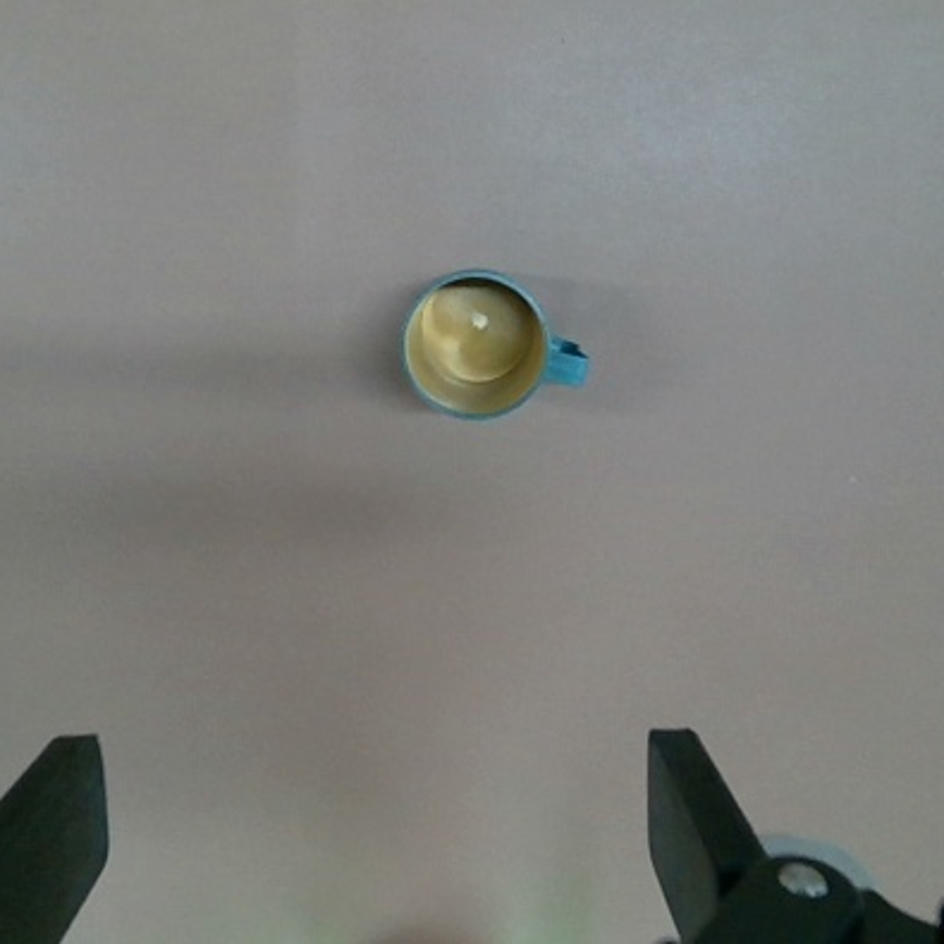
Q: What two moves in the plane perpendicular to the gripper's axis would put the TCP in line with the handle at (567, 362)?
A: 96 mm to the right, 42 mm up
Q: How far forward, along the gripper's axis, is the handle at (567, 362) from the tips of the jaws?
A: 430 mm
